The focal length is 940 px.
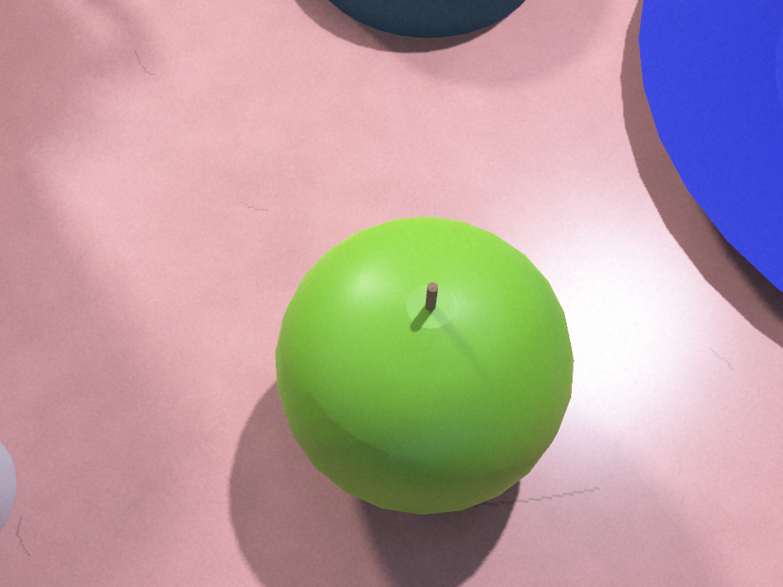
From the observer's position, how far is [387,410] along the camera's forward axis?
0.217 m

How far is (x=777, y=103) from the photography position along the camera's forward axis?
0.333m

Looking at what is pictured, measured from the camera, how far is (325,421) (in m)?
0.225

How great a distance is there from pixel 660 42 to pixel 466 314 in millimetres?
164

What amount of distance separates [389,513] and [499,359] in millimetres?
76

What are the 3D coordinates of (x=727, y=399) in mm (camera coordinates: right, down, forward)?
(104, 33, 289)

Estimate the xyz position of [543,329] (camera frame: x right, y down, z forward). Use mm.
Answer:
(37, 9, 229)

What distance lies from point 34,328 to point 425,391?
0.146 meters

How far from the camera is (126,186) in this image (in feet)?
1.049

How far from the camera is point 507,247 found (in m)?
0.241

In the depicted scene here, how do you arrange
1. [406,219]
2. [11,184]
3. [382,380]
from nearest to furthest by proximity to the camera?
[382,380] → [406,219] → [11,184]

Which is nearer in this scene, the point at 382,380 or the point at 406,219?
the point at 382,380

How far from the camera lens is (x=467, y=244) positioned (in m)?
0.234

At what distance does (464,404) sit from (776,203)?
0.499 ft

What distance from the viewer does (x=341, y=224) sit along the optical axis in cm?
31.4

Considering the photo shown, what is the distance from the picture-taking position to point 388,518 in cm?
27.2

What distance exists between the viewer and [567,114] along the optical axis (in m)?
0.335

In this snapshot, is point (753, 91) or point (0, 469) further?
point (753, 91)

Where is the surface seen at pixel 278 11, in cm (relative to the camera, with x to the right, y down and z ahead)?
(-4.3, -10.7, 35.4)

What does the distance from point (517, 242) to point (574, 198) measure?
27mm

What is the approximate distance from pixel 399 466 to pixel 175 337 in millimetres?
105

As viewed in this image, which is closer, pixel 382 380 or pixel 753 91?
pixel 382 380

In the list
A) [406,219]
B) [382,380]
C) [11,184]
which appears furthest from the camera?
[11,184]
